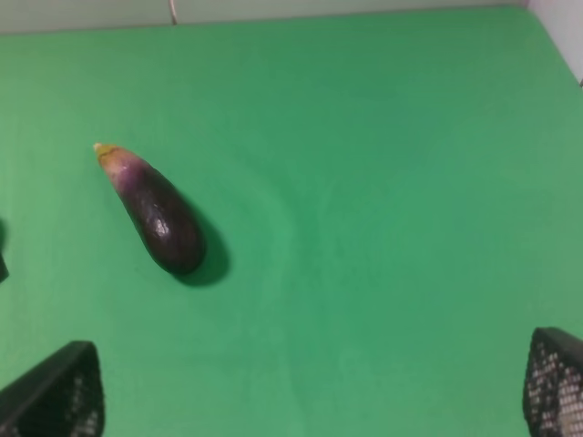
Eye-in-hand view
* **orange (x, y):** Not found.
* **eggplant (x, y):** (155,211)
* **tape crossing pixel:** No tape crossing visible.
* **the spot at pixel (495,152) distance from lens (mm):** 519
